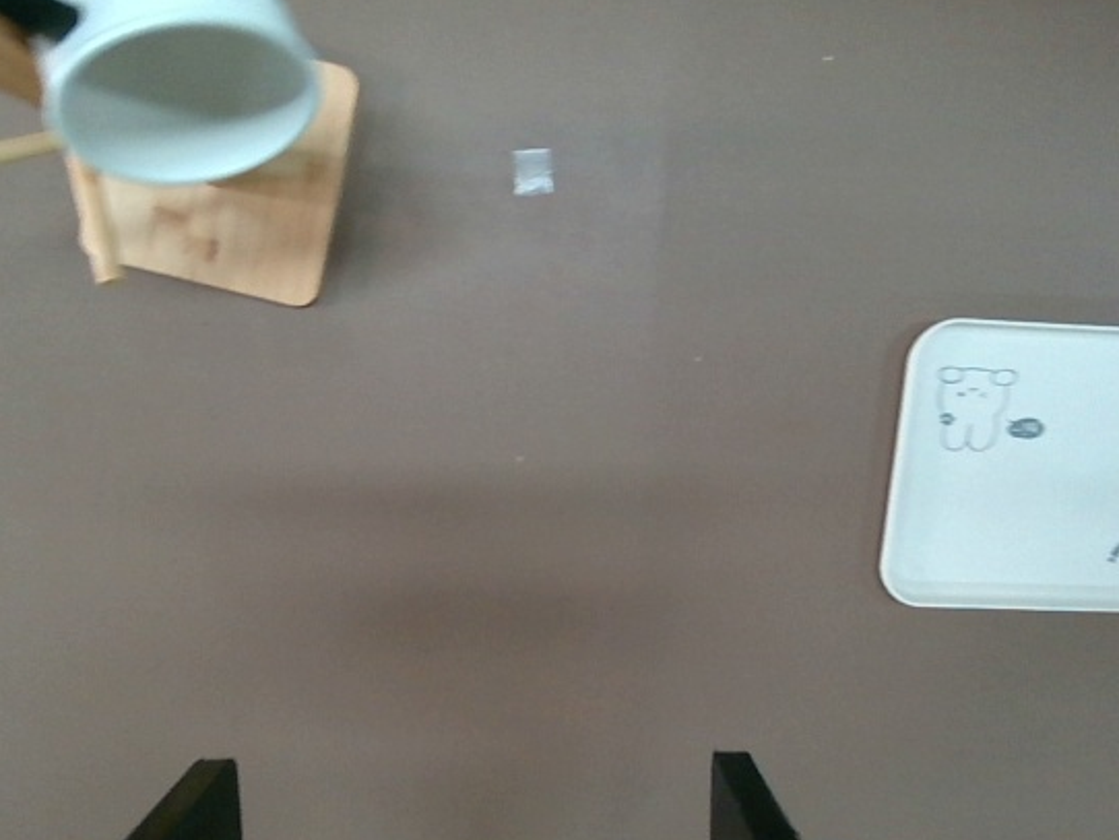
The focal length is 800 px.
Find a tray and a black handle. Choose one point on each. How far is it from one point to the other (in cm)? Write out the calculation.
Tray: at (1035, 498), depth ≈ 60.9 cm
Black handle: at (44, 17), depth ≈ 25.4 cm
Offset across the image ≈ 56.8 cm
Depth offset = 60.9 − 25.4 = 35.5 cm
Straight-line distance = √(offset across the image² + depth offset²) = √(56.8² + 35.5²) = 67.0 cm
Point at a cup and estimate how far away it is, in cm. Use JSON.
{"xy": [186, 40], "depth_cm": 28.3}
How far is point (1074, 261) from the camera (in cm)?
57.7
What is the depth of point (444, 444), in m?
0.581
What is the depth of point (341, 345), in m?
0.564
